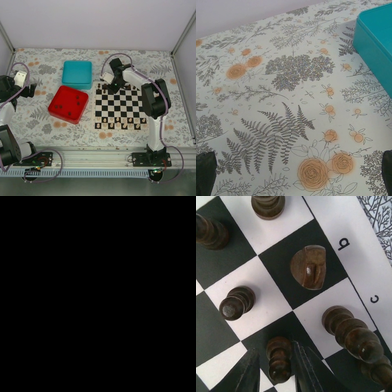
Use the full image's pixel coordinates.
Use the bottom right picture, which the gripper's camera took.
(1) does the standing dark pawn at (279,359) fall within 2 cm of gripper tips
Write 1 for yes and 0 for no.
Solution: 1
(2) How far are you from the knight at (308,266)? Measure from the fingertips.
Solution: 5.6 cm.
